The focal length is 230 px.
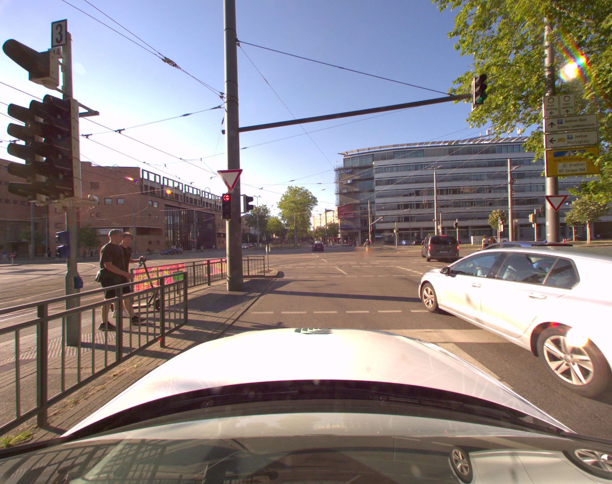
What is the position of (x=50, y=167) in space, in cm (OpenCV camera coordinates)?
(-365, -101, 322)

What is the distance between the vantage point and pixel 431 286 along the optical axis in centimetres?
484

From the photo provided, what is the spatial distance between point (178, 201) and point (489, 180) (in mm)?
83582

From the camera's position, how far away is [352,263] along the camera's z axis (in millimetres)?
15498

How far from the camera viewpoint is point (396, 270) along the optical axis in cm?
1202

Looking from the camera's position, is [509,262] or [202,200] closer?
[509,262]

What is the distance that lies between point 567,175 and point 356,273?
1010 cm

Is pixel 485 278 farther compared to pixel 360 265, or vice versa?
pixel 360 265

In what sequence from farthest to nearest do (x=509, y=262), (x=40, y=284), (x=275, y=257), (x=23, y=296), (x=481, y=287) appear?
(x=275, y=257) > (x=40, y=284) > (x=23, y=296) > (x=481, y=287) > (x=509, y=262)

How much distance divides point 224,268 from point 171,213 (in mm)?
63795

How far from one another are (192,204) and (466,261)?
8011cm

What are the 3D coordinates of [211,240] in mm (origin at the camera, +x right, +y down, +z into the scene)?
(-33707, -17, 78342)

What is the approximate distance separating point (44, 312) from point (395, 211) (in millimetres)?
61240

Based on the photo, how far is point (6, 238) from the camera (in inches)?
2039

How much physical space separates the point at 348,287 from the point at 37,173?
721cm

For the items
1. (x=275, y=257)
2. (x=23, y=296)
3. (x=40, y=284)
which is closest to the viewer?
(x=23, y=296)

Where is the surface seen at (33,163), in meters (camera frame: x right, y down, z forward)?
(-4.07, -1.12, 3.37)

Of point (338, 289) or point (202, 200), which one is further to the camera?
point (202, 200)

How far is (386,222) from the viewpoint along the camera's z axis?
5967 centimetres

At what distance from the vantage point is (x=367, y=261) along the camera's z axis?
54.7ft

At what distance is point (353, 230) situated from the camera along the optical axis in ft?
208

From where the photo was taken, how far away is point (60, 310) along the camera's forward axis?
5.99 metres

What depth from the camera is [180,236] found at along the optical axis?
64620mm
